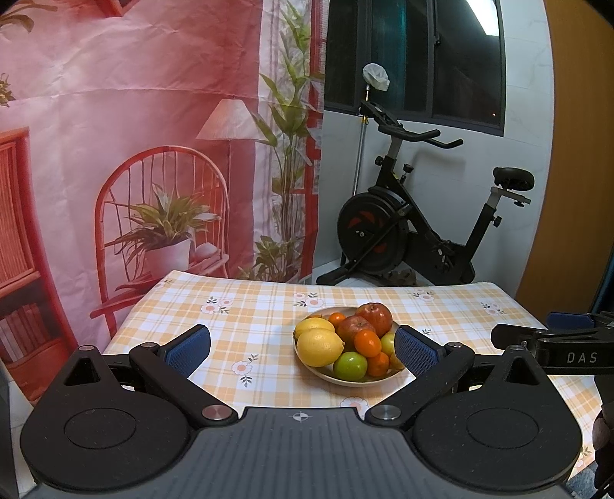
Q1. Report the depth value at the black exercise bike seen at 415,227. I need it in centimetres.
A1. The black exercise bike seen at 415,227 sits about 139.0 centimetres away.

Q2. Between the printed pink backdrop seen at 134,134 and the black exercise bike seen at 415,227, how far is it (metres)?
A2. Somewhere around 1.300 metres.

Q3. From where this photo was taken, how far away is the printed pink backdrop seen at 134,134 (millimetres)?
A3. Approximately 514 millimetres.

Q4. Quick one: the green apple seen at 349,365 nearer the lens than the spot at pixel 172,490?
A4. no

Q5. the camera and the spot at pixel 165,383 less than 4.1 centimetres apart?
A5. no

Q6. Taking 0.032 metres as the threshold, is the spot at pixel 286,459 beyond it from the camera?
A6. yes

